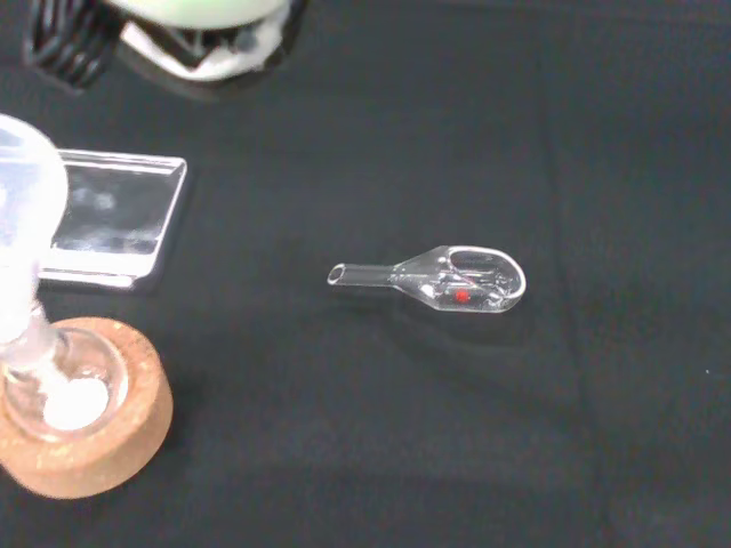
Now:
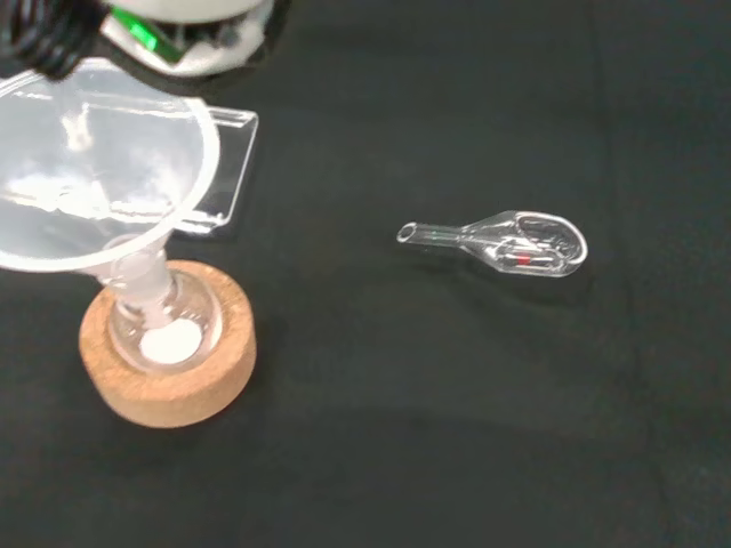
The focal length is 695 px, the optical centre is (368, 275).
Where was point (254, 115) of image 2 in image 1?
[182, 162]
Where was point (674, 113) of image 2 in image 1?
[619, 138]
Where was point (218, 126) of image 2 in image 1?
[145, 173]
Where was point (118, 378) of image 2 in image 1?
[12, 448]
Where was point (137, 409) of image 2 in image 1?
[36, 480]
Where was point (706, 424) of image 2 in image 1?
[658, 464]
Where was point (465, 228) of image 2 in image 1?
[397, 267]
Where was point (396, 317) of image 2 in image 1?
[326, 365]
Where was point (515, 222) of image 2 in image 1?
[448, 257]
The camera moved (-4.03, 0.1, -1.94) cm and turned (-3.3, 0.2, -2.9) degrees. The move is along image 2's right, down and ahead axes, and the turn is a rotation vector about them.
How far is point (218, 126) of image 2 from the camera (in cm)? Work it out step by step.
In image 1: (145, 173)
Lens distortion: small
Corrected for the turn = (145, 173) rotated by (3.3, -0.2, 2.9) degrees = (146, 120)
Parallax in x = 146 - 218 = -72 px
Pixels from centre = 146 - 368 = -222 px
Depth = (focal length * move right - pixels from centre * move ahead) / parallax = (695 * (-4.03) - (-222) * (-1.94)) / (-72) = (-2800.85 - 430.68) / (-72) = -3231.53 / (-72) = 44.9 cm
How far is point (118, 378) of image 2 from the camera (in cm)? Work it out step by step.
In image 1: (12, 448)
Lens distortion: small
Corrected for the turn = (12, 448) rotated by (3.3, -0.2, 2.9) degrees = (6, 388)
Parallax in x = 6 - 118 = -112 px
Pixels from centre = 6 - 368 = -362 px
Depth = (focal length * move right - pixels from centre * move ahead) / parallax = (695 * (-4.03) - (-362) * (-1.94)) / (-112) = (-2800.85 - 702.28) / (-112) = -3503.13 / (-112) = 31.3 cm
